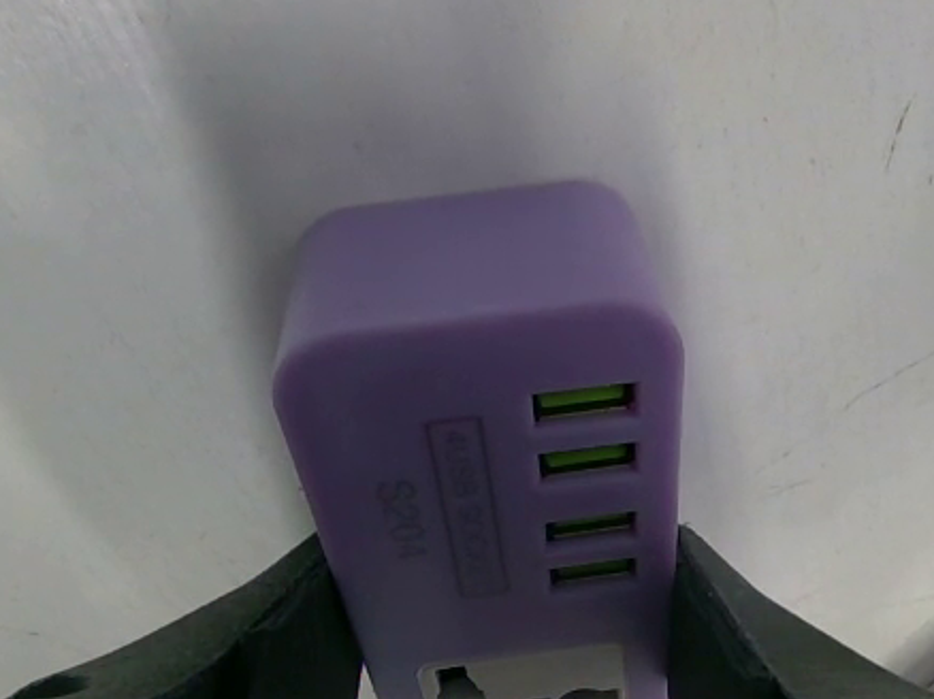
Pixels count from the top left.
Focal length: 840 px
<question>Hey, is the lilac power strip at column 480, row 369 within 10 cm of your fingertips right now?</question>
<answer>yes</answer>
